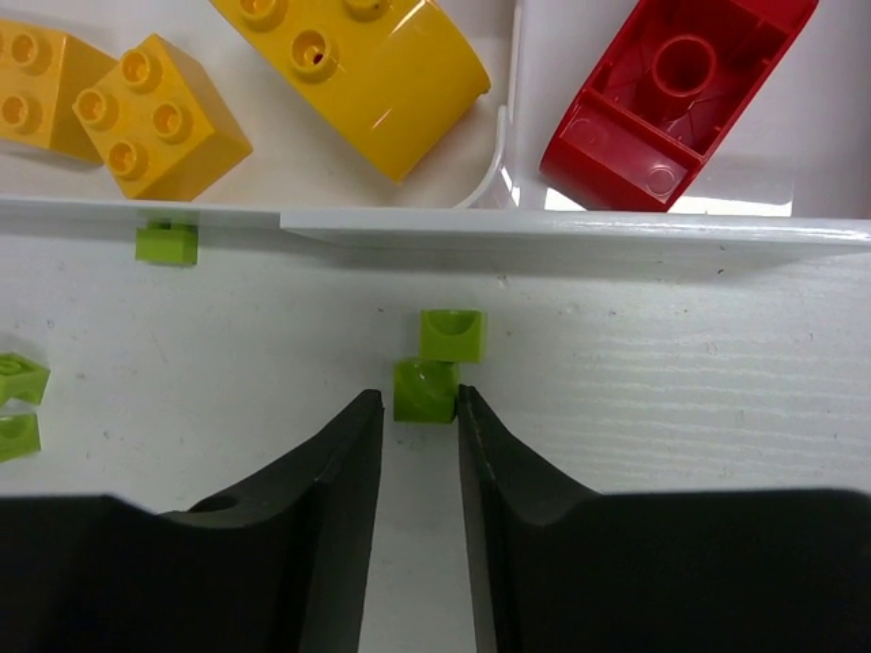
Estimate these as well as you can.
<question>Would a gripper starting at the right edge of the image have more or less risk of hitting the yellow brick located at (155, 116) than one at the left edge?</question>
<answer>less</answer>
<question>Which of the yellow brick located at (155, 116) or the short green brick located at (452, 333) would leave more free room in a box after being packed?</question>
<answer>the short green brick</answer>
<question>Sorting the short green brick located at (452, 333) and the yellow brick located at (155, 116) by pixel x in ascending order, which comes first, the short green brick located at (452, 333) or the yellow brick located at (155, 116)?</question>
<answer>the yellow brick</answer>
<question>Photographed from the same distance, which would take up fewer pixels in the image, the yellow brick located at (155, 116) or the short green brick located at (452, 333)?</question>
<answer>the short green brick</answer>
